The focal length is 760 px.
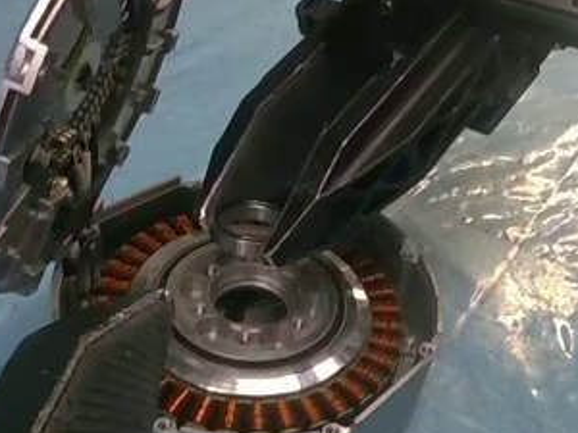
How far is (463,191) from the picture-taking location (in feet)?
0.947

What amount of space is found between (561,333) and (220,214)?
0.392ft

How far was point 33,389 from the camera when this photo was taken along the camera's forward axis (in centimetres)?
7.2

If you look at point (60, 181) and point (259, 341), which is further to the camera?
point (259, 341)

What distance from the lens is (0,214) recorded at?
13.4cm

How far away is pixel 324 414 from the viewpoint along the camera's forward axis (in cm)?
16.8

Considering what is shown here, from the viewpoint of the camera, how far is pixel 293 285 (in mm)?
191

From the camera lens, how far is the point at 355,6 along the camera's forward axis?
0.195m

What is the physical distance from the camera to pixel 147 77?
0.186m

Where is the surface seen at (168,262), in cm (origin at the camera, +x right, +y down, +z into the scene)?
(-3.0, 1.2, 19.2)

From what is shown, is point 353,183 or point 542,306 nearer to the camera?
point 353,183

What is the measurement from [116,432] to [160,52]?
120 millimetres

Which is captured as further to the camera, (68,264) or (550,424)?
(550,424)

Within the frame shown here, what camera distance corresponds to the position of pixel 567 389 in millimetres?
213

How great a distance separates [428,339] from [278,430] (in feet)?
0.144

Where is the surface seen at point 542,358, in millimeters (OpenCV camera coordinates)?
(77, 43, 222)

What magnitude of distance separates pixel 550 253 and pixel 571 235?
1.7cm
